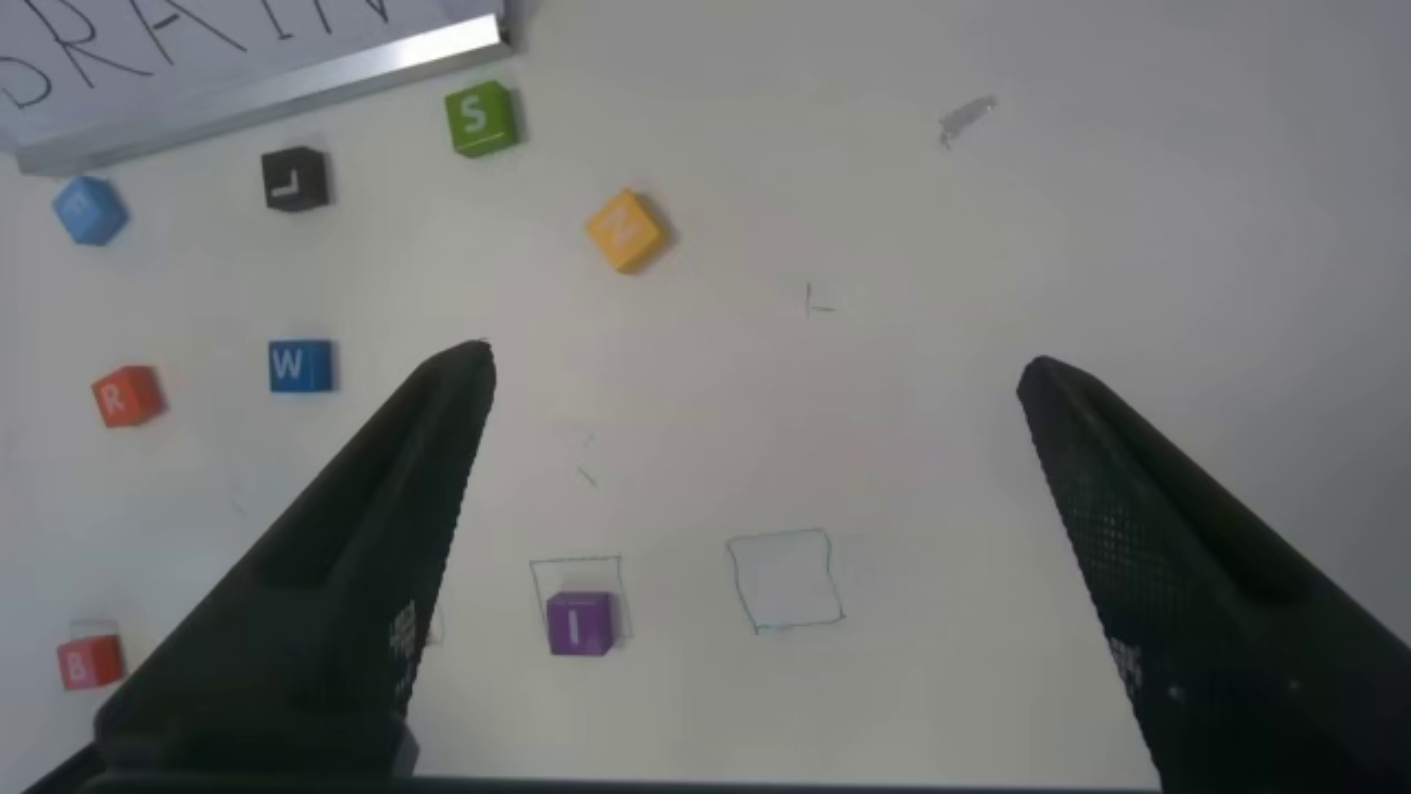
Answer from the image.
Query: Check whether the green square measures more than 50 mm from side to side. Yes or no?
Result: No
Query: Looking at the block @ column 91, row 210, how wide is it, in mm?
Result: 34 mm, roughly.
